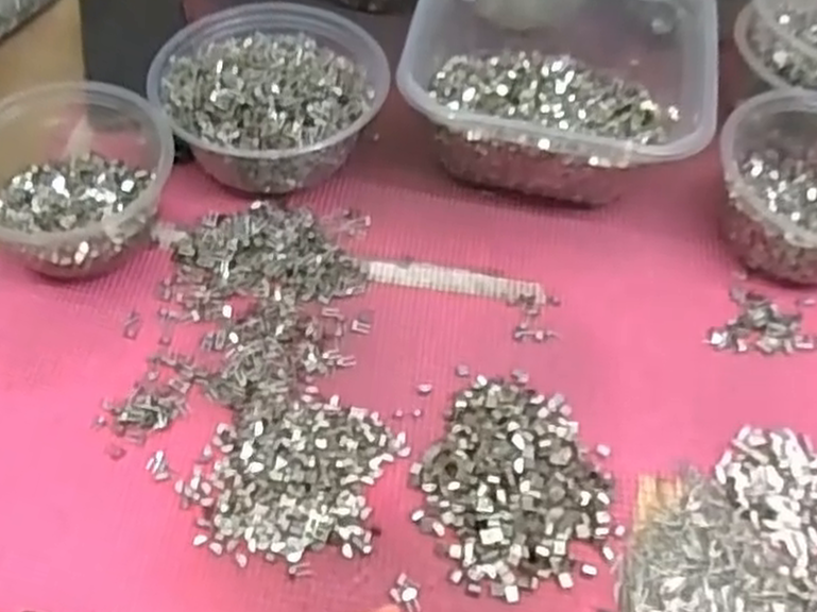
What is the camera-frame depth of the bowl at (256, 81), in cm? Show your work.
Opposite edges: (146, 88), (390, 88)
True span across the view ≈ 15.0 cm
Span in pixels = 390 − 146 = 244 px
Focal length ≈ 830 px
Depth = focal length × true span / span in pixels = 830 × 15.0 / 244 = 51.0 cm
